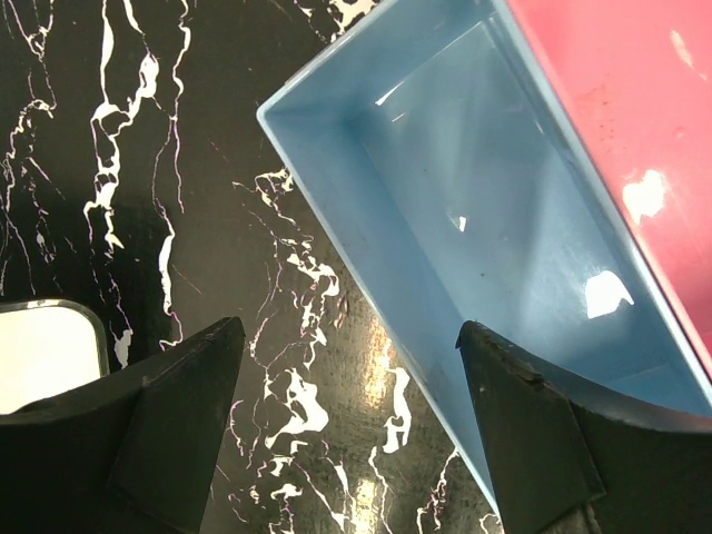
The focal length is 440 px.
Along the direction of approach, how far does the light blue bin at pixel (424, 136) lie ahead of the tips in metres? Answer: 0.084
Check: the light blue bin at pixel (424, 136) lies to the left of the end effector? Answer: no
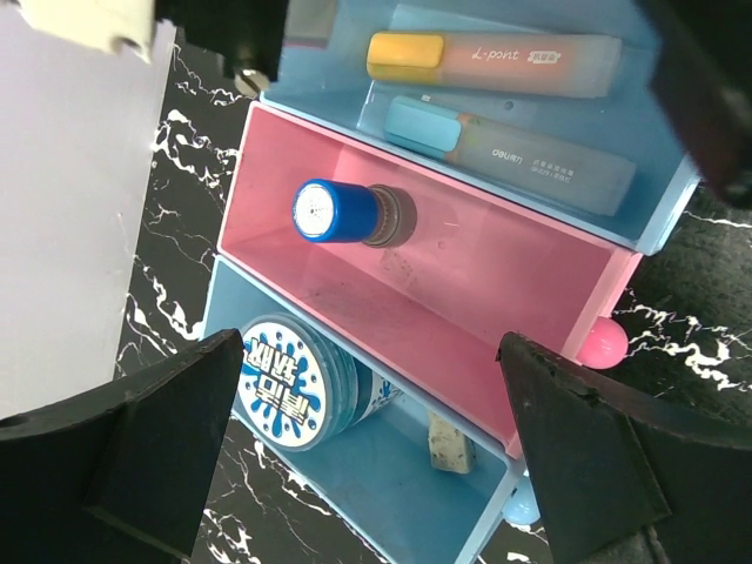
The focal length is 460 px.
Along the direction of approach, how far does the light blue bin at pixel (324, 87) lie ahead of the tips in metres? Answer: 0.141
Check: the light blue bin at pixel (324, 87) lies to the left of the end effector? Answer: yes
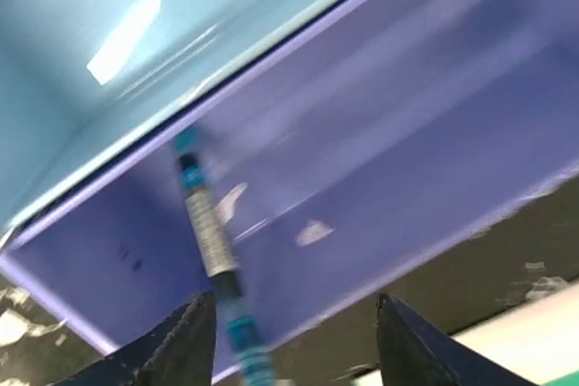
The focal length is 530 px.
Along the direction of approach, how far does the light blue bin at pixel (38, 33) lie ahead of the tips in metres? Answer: 0.084
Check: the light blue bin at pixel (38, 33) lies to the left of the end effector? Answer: yes
